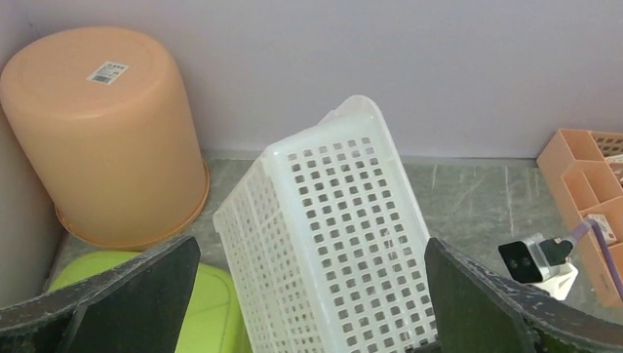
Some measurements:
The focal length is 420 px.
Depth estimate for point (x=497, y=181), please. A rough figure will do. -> about 81 cm
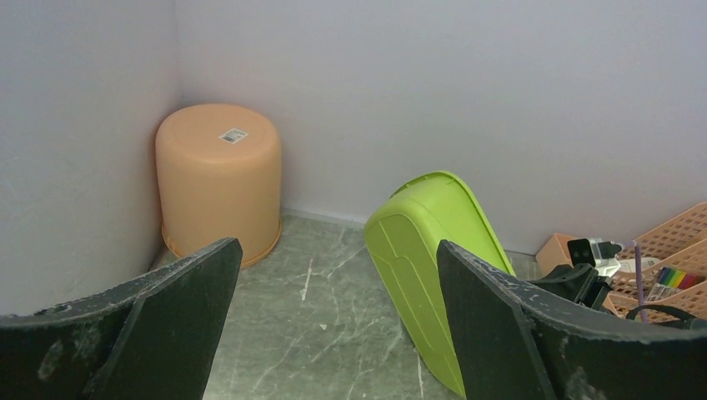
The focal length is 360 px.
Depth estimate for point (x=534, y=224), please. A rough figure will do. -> about 87 cm
